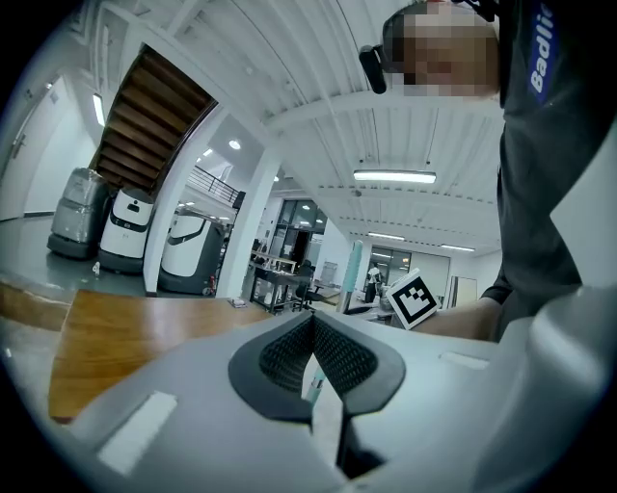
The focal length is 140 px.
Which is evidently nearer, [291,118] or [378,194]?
[291,118]

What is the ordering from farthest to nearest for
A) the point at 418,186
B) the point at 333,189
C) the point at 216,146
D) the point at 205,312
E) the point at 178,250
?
1. the point at 216,146
2. the point at 333,189
3. the point at 418,186
4. the point at 178,250
5. the point at 205,312

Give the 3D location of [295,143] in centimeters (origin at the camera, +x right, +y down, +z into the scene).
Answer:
(-21.5, -150.5, 202.1)

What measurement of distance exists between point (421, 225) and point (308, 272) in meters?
3.32

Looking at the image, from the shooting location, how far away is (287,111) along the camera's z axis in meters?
1.43

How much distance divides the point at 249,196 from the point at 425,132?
89.89 inches

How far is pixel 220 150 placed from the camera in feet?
15.55

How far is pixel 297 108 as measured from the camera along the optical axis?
1.37 metres

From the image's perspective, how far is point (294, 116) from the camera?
4.512 feet

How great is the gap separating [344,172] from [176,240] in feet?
8.90

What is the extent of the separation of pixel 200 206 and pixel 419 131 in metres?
7.67

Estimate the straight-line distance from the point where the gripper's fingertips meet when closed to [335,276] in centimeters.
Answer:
507.8

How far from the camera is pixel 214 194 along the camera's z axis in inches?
225.69

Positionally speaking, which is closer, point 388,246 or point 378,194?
point 378,194

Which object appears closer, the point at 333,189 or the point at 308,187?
the point at 308,187

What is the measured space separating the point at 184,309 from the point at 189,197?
673.3 centimetres

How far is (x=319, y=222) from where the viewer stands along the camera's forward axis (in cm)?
475.5

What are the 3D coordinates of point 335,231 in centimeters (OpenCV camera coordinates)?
(94.8, -30.2, 508.2)

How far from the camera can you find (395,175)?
1625 mm

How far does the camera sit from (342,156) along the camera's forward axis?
2044mm

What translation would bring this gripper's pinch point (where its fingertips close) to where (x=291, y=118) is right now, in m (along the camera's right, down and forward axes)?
(-0.214, -1.474, 1.290)

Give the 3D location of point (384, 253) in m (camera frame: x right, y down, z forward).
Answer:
(2.543, 0.467, 4.596)

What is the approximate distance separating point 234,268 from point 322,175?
2.26m

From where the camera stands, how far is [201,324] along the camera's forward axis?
48.8cm

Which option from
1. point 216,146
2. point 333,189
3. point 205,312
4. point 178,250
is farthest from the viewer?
point 216,146

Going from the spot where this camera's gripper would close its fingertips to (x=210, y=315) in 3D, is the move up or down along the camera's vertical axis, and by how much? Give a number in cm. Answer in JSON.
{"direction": "down", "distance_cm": 32.4}

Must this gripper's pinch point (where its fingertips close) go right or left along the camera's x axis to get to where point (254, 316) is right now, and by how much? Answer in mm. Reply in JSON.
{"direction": "left", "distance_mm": 328}
